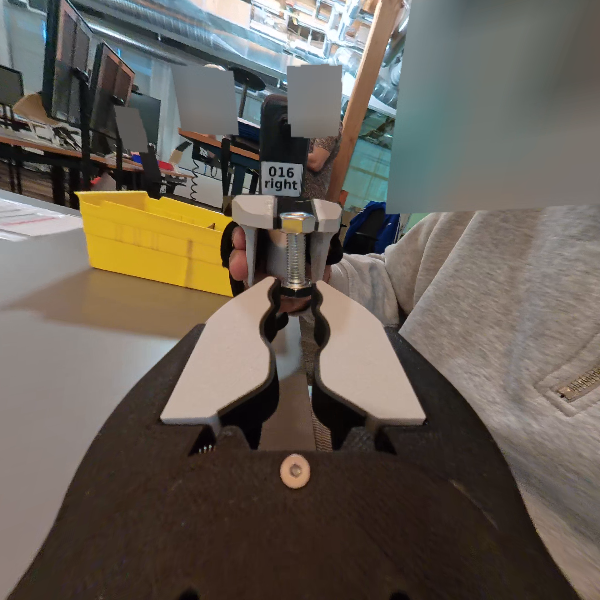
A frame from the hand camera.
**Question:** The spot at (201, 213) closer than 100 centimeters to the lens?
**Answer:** Yes

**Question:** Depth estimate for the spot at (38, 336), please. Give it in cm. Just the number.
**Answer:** 22.8

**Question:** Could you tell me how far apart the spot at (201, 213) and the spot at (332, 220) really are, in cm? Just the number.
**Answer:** 48.5

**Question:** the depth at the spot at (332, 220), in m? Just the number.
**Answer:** 0.131

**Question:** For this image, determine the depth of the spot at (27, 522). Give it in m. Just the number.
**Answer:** 0.121

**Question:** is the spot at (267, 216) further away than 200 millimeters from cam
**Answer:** No

